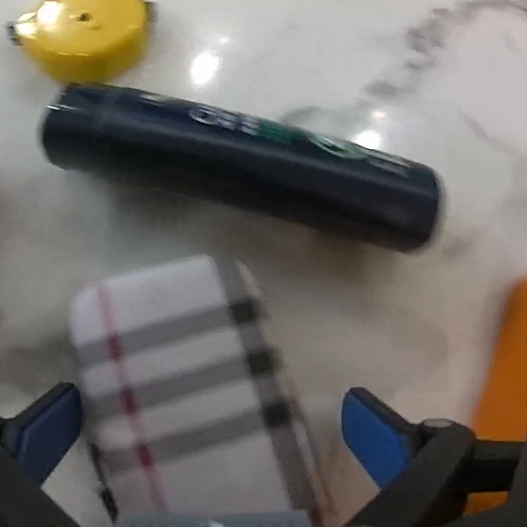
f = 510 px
**Question:** What does the dark blue bottle at <260, 165> measure across?
A: 17 millimetres
B: 29 millimetres
**Answer:** B

**Question:** So how far is the plaid case at <192, 416> from the dark blue bottle at <260, 165>?
A: 77 millimetres
B: 109 millimetres
C: 54 millimetres
**Answer:** A

**Question:** depth from camera for the dark blue bottle at <260, 165>
A: 153 millimetres
B: 84 millimetres
C: 46 millimetres
**Answer:** A

